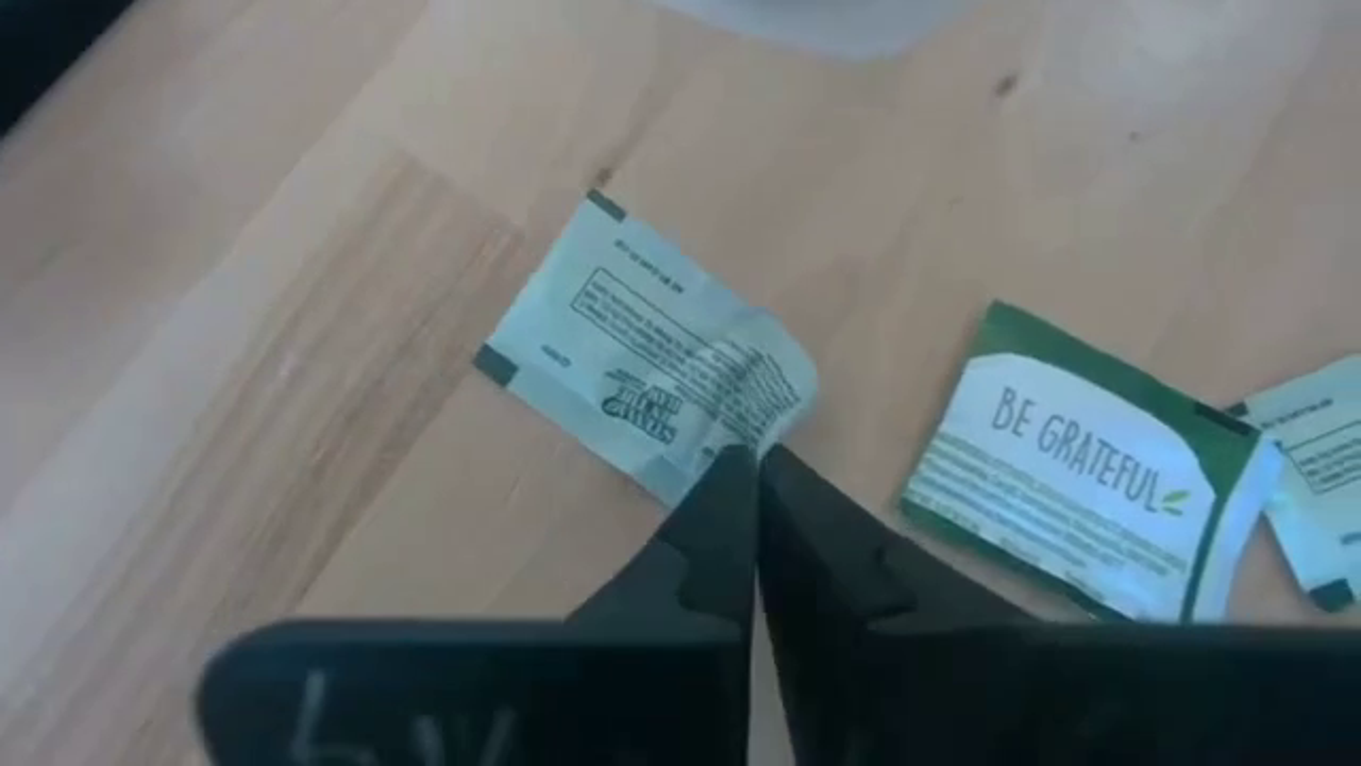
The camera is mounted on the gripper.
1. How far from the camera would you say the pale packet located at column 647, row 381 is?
around 10.8 centimeters
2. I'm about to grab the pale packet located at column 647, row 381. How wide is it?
around 4.6 centimeters
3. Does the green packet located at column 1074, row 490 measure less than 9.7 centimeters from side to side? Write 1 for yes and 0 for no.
1
